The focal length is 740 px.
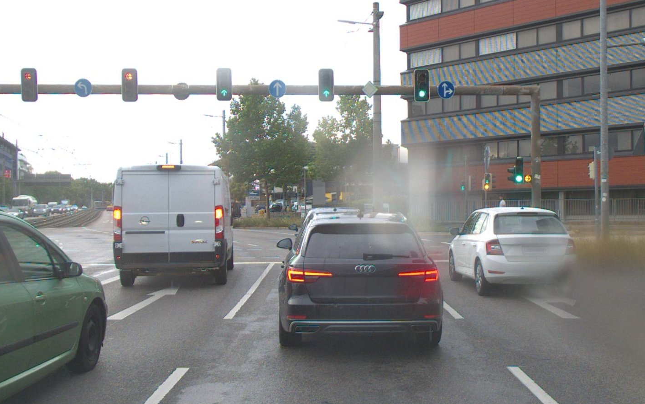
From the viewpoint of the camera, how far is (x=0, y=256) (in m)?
5.21

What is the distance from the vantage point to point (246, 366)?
7.23 m

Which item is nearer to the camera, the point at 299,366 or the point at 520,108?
the point at 299,366

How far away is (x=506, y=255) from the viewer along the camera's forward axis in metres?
12.0

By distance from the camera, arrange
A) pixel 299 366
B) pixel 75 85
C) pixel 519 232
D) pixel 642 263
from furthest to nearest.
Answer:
pixel 75 85 > pixel 642 263 > pixel 519 232 > pixel 299 366

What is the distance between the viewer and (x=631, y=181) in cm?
4913

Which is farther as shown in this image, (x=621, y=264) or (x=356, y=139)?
(x=356, y=139)

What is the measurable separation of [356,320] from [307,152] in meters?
48.2

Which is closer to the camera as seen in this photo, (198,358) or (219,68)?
(198,358)

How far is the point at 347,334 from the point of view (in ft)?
23.8

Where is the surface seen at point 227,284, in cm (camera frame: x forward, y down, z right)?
(1442, 153, -184)

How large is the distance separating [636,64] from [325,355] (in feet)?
158

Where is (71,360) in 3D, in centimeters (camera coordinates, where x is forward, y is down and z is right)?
(676, 136, -226)

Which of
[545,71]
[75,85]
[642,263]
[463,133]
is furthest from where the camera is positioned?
[463,133]

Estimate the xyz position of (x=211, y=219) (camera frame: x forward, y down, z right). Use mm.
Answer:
(13815, 315, -2053)

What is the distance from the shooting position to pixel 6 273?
5282 millimetres

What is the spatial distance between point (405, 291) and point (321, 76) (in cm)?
1823

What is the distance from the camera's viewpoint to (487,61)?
189ft

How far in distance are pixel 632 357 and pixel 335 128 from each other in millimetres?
43072

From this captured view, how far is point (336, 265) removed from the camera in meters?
7.31

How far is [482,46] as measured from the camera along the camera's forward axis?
5851 centimetres

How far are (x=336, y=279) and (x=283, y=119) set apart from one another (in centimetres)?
5118

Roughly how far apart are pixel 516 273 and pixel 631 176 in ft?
136
